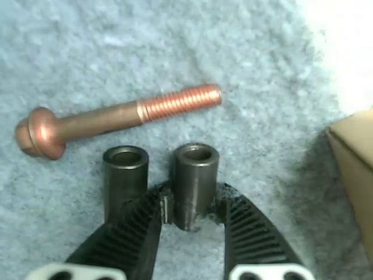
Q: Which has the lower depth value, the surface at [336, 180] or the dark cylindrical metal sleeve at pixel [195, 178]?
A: the dark cylindrical metal sleeve at pixel [195, 178]
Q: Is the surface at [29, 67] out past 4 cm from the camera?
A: yes
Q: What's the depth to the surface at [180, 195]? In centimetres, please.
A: around 10.3 cm
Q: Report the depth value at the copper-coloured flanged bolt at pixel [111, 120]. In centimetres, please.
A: around 9.6 cm
